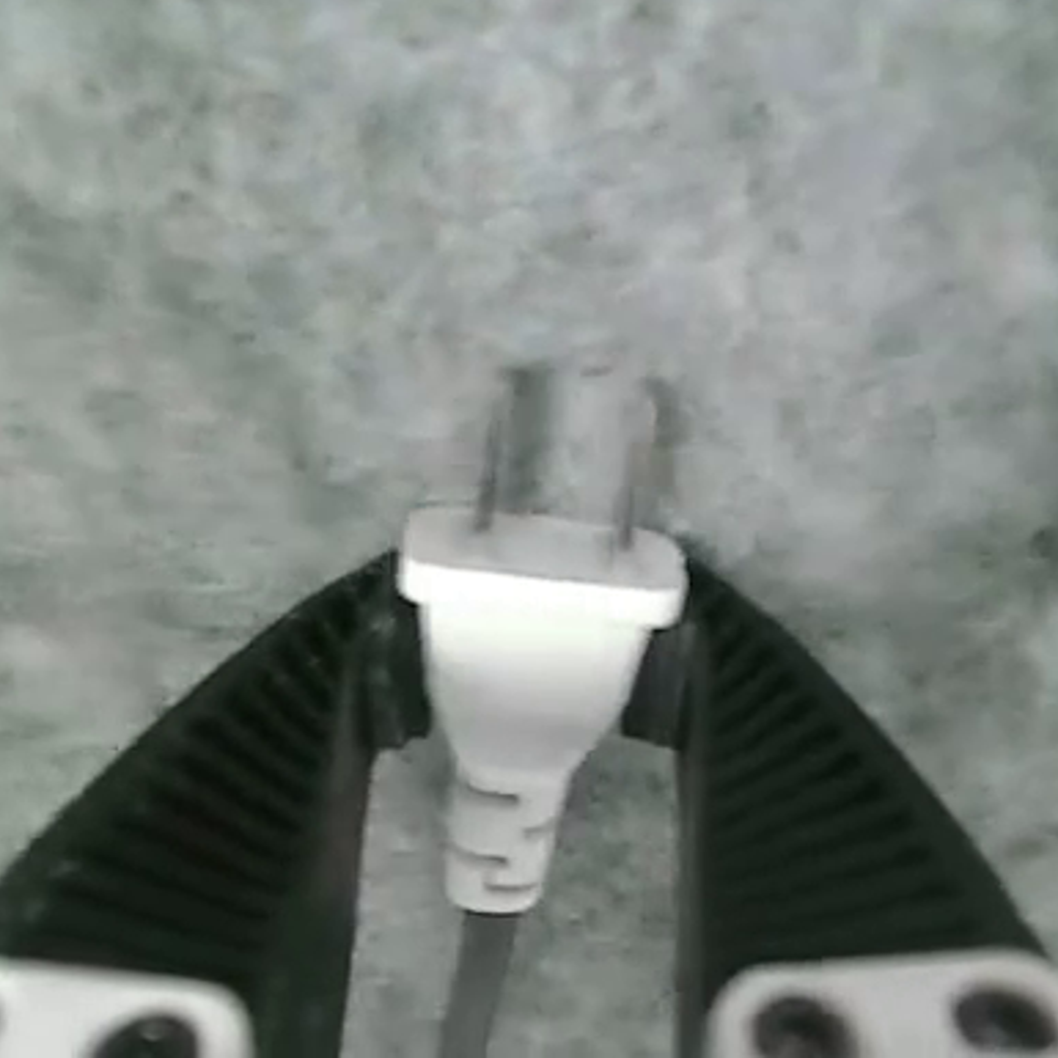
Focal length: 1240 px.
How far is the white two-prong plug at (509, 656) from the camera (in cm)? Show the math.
True size ~ 2.1 cm
Endpoints: (426, 669), (652, 634)
Size in pixels = sqrt((652 - 426)**2 + (669 - 634)**2) = 229 px
Distance from the camera = focal length * true size / size in pixels = 1240 * 2.1 / 229 = 11.4 cm
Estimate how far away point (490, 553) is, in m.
0.110
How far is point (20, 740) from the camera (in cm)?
12.6
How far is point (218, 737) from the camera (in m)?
0.095
